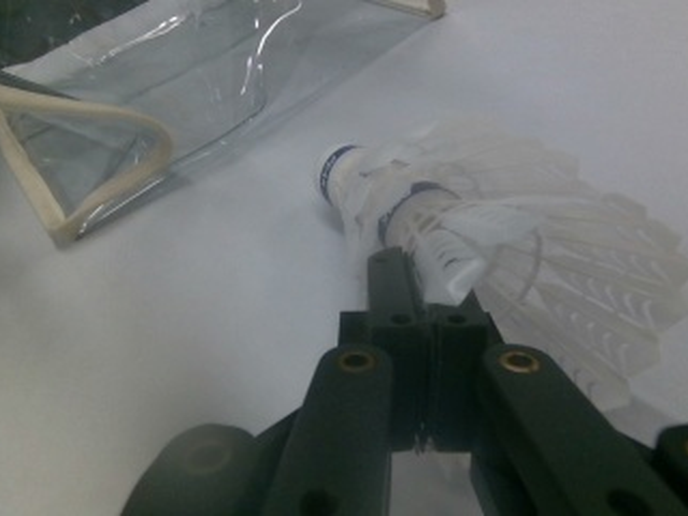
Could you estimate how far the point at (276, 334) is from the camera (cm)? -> 16 cm.
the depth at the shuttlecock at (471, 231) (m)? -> 0.10 m.
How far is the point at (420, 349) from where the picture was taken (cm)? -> 8 cm.
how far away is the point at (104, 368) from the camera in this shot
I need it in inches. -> 7 in.
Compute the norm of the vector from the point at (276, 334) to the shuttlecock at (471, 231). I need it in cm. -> 8 cm.
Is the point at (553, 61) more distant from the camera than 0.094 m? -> Yes.
